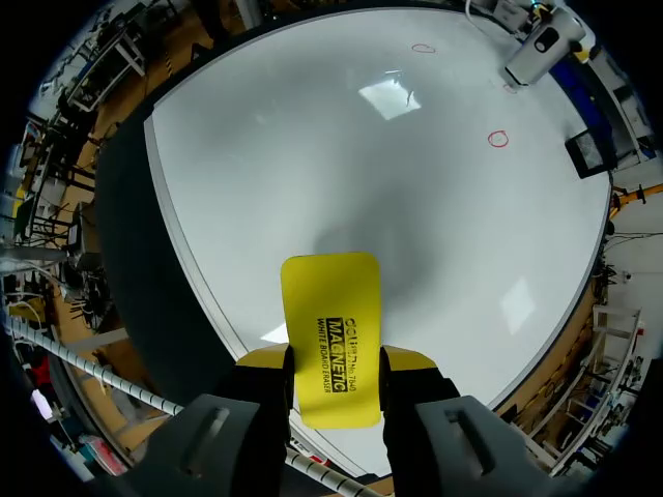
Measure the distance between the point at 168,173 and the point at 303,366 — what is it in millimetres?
230

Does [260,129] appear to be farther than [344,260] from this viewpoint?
Yes

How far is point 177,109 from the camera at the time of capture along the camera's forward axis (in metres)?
0.176

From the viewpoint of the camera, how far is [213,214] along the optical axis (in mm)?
170

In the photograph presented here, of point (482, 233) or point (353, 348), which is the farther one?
point (482, 233)

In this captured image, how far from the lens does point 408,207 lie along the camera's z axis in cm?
17.1

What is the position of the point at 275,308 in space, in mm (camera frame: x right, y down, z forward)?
(-50, 44, 167)

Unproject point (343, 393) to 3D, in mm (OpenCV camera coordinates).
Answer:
(3, 72, 95)

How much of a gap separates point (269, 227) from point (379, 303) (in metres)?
0.114

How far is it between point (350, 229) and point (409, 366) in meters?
0.113

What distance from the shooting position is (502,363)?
0.164 metres

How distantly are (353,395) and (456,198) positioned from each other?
0.175 metres

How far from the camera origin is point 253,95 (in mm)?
177

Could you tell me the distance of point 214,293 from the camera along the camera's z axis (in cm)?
16.7

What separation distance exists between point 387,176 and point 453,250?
8.4cm

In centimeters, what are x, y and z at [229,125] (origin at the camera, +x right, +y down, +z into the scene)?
(-10.9, -12.9, 17.5)

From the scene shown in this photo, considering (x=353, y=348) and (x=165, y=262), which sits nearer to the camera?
(x=353, y=348)

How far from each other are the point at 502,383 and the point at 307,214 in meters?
0.281

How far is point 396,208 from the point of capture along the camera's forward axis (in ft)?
0.561

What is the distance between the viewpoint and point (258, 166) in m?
0.172

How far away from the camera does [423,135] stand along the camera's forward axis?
17.5cm
